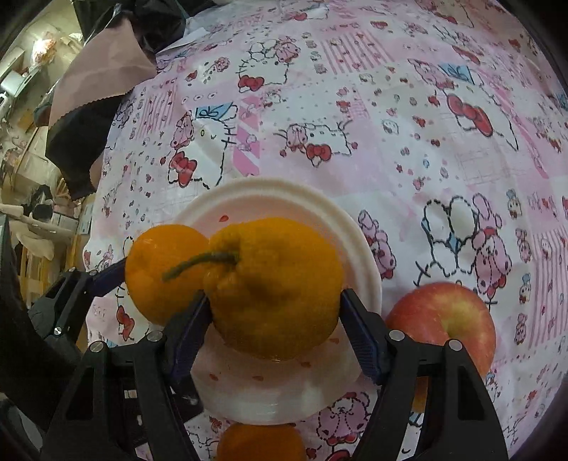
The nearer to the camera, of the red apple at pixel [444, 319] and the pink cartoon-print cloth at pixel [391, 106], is the red apple.
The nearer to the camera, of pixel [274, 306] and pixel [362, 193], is pixel [274, 306].
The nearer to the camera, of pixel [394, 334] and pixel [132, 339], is pixel [394, 334].
